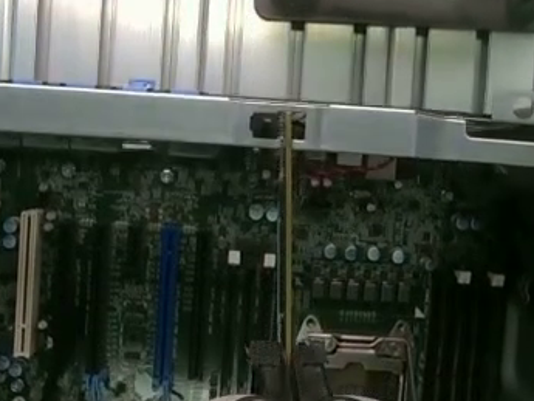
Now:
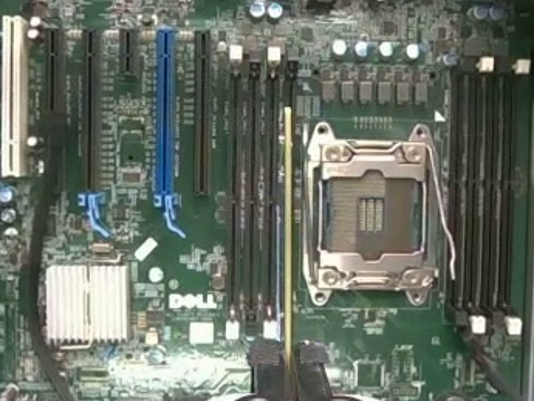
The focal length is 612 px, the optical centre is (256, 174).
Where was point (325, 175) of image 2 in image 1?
hidden
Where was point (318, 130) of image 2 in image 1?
[306, 323]
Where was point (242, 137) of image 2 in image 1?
[236, 324]
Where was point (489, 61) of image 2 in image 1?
[467, 275]
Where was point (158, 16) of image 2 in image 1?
[164, 210]
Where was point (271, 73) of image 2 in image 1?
[266, 273]
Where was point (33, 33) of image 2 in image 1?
[48, 226]
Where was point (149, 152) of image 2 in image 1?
[150, 334]
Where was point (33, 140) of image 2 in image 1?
[43, 323]
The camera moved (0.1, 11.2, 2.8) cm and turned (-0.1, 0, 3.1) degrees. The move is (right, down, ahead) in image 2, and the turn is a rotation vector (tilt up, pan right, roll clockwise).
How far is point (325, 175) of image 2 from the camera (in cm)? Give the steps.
In image 1: hidden, so can't triangulate
Estimated depth ≈ 34.0 cm
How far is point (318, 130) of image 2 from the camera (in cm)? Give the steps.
In image 1: (306, 323)
Lens distortion: small
With the camera's turn undone = (306, 323) rotated by (0.1, 0, -3.1) degrees = (314, 319)
Parallax in y = 319 - 130 = 189 px
Pixels from centre = 319 - 174 = 145 px
Depth = (focal length * move down - pixels from centre * move ahead) / parallax = (612 * 11.2 - 145 * 2.8) / 189 = (6854.4 - 406) / 189 = 6448.4 / 189 = 34.1 cm
